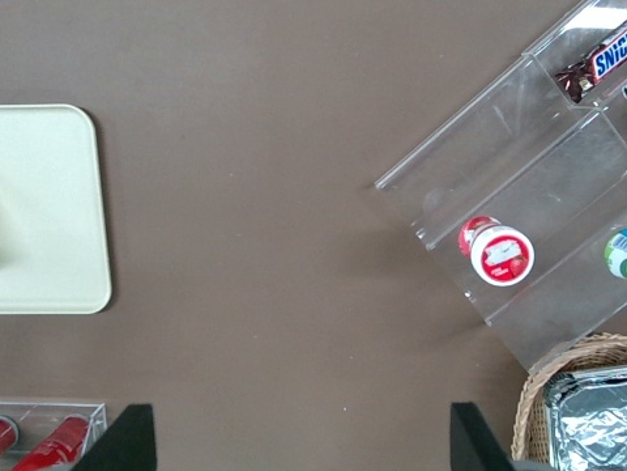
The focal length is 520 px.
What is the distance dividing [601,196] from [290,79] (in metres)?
0.388

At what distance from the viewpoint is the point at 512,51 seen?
0.566m

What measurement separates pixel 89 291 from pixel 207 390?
0.196 m

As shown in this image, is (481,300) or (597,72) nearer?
(597,72)

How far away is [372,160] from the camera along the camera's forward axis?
60.7 cm

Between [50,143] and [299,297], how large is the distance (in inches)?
13.70

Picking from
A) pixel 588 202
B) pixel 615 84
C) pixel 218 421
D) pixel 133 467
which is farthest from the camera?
pixel 218 421

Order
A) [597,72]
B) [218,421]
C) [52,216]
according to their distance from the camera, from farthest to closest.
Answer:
[218,421] > [52,216] > [597,72]

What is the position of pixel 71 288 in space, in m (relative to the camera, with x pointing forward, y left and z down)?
(0.670, 0.303, 0.066)

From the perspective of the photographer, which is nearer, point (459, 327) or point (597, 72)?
point (597, 72)

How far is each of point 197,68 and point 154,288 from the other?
0.896 feet

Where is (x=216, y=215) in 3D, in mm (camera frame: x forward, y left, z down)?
(636, 118, -25)

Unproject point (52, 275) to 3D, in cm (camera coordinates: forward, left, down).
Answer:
(66.8, 32.5, 5.0)

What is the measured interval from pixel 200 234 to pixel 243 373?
0.190 meters

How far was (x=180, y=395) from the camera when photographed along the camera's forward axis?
0.695 meters

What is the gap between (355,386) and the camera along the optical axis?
67.1cm

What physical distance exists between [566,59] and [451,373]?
0.397m

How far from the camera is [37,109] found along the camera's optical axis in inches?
24.49

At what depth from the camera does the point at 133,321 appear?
0.676m

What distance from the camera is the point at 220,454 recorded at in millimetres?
711

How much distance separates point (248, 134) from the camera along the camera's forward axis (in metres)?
0.612

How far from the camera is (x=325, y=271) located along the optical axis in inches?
25.16

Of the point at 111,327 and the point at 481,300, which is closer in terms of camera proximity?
the point at 481,300
